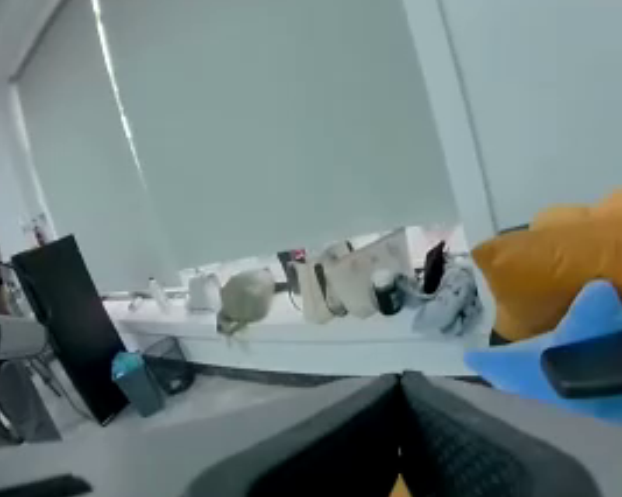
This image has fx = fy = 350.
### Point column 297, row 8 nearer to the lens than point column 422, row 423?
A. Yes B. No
B

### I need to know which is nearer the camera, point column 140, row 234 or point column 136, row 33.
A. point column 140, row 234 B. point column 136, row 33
B

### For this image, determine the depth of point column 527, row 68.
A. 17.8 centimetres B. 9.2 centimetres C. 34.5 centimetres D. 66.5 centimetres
D

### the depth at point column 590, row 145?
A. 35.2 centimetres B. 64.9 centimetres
B

